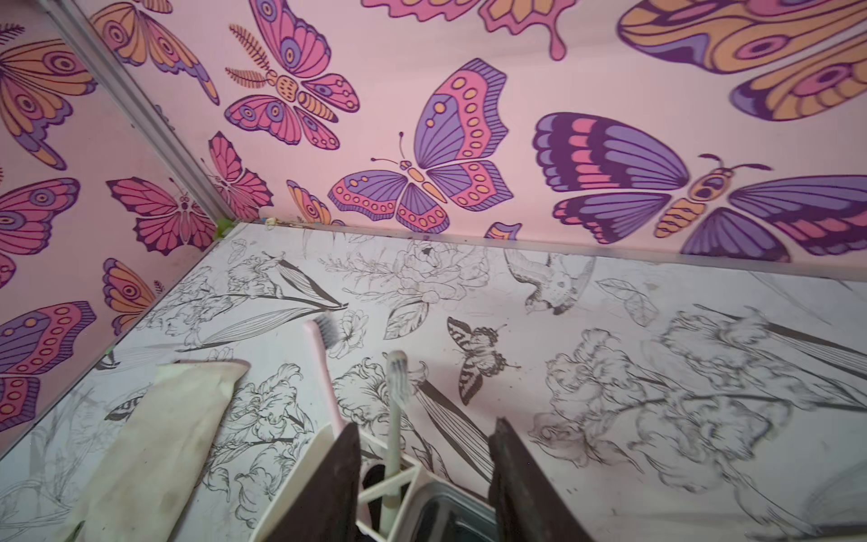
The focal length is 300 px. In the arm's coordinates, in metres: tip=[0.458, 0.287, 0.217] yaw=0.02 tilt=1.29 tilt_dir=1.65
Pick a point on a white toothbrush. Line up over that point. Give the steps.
White toothbrush: at (386, 518)
Where the gripper would land: (467, 510)
Offset right in the image: about -0.042 m
Offset up in the image: about -0.003 m
Image right, in the arm's axes = (cos(yaw), sin(yaw)) = (cos(0.02), sin(0.02)) = (1.000, 0.020)
Image up, in the arm's axes = (-sin(yaw), cos(yaw)) = (-0.020, 1.000)
Move = offset right * image right + offset up * image up = -0.042 * (1.000, 0.020) + (-0.003) * (-0.020, 1.000) = (-0.042, -0.004) m
New position = tip + move = (0.458, 0.287) + (-0.042, -0.004) = (0.416, 0.283) m
Distance to move = sqrt((-0.042)^2 + (-0.004)^2) = 0.042 m
Lined up before the move (within 0.02 m)? 0.042 >= 0.02, so no
